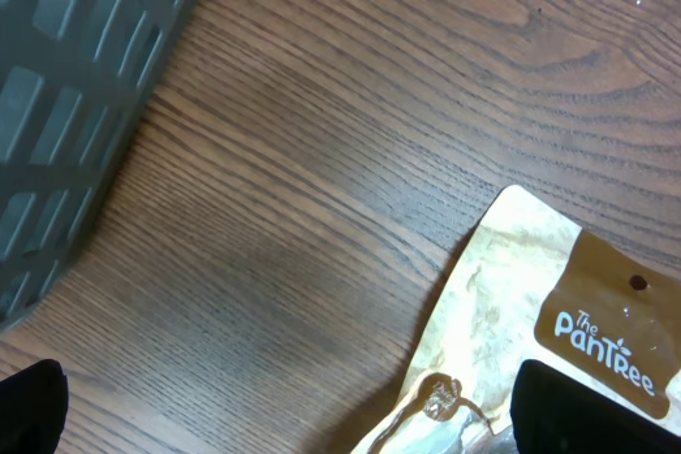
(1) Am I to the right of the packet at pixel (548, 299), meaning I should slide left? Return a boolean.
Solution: False
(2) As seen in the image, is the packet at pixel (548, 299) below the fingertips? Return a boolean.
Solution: False
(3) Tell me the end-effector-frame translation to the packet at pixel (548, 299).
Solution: Right: 5.0 inches / down: 1.7 inches / forward: 3.8 inches
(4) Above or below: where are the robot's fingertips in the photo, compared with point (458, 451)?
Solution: Above
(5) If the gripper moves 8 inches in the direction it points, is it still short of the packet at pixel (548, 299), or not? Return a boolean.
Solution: False
